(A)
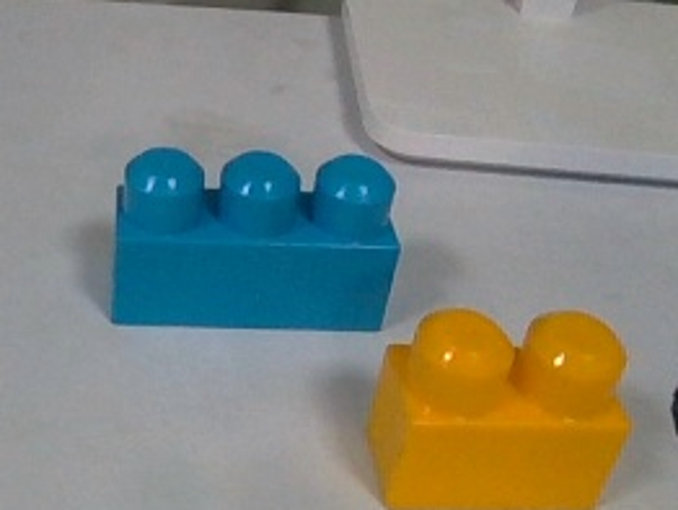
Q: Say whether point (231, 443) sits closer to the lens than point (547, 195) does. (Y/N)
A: Y.
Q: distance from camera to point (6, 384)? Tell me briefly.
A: Estimated at 32.8 cm.
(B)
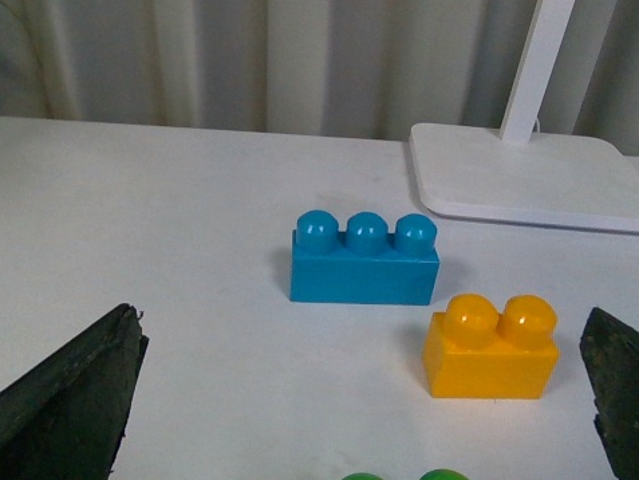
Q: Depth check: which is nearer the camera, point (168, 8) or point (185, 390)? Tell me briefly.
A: I'd say point (185, 390).
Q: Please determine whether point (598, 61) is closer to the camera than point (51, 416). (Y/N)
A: N.
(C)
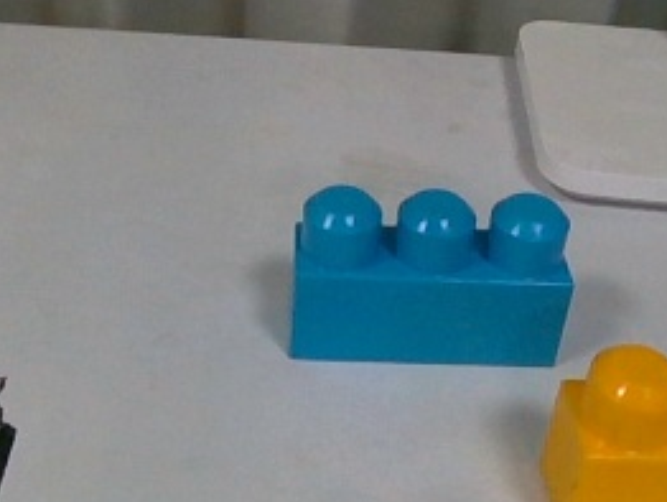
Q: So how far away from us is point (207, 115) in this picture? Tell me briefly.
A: 50.5 cm from the camera.
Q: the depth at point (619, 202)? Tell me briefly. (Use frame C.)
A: Looks like 46.5 cm.
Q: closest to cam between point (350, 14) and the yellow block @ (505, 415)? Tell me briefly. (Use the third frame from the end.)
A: The yellow block @ (505, 415) is closest.
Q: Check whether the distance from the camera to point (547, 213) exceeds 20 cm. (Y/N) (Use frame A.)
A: Y.
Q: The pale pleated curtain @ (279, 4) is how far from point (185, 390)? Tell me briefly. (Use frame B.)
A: It's about 43.1 cm.
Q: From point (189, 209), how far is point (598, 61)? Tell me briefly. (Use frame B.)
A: approx 47.9 cm
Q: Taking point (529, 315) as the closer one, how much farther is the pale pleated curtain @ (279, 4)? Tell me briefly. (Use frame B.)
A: The gap is 28.2 cm.
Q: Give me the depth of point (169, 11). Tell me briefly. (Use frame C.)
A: Estimated at 65.3 cm.
